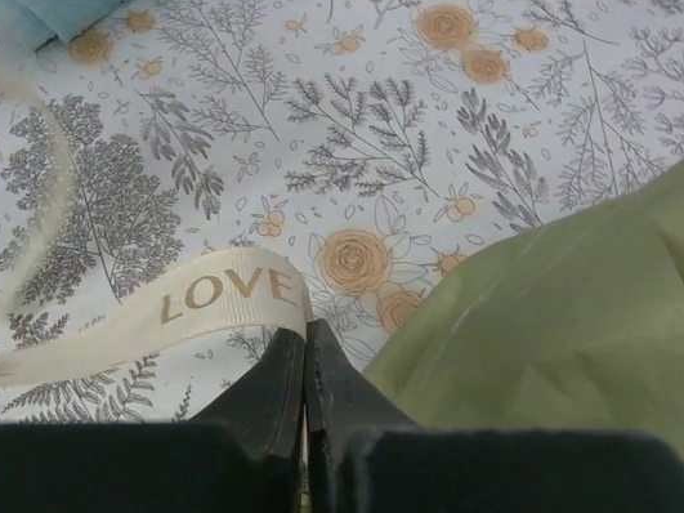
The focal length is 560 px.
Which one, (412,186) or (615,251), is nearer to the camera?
(615,251)

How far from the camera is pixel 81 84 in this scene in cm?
35.8

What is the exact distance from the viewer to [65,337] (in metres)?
0.287

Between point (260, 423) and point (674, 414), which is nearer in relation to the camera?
point (260, 423)

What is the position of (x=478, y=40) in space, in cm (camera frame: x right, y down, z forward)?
(8.9, -14.1, 37.1)

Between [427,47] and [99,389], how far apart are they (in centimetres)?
28.7

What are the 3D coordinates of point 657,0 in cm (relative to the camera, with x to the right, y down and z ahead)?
(21.1, -17.1, 38.5)

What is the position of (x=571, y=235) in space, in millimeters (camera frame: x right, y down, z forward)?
(76, -7, 191)

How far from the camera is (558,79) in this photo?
0.357m

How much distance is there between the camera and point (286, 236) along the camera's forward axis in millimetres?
312

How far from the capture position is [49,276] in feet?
0.990

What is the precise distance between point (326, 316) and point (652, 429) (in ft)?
0.534

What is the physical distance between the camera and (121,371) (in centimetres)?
28.0

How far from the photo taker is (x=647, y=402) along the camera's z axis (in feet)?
0.540

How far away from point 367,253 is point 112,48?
0.229m

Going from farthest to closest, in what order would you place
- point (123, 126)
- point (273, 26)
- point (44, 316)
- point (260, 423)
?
1. point (273, 26)
2. point (123, 126)
3. point (44, 316)
4. point (260, 423)

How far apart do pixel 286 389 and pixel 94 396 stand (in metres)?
0.220

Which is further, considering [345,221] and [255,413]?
[345,221]

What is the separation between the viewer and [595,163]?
332 mm

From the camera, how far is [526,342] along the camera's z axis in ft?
0.575

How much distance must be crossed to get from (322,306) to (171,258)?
8.9 centimetres

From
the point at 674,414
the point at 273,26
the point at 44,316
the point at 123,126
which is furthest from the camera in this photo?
the point at 273,26
